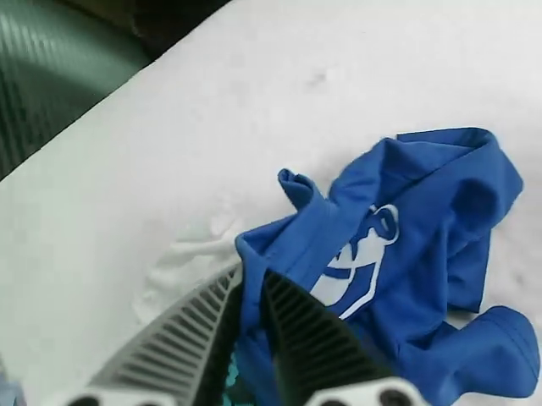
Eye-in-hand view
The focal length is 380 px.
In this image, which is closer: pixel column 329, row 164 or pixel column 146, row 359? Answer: pixel column 146, row 359
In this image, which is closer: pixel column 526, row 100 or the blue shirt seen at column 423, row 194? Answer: the blue shirt seen at column 423, row 194
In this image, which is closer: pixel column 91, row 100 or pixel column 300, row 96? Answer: pixel column 300, row 96
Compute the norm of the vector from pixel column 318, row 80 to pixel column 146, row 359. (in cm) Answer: 28.3cm
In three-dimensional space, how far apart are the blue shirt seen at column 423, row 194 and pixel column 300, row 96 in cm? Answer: 15.2cm
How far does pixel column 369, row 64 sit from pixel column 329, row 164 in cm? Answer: 8.5cm
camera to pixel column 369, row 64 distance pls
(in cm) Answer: 30.8cm
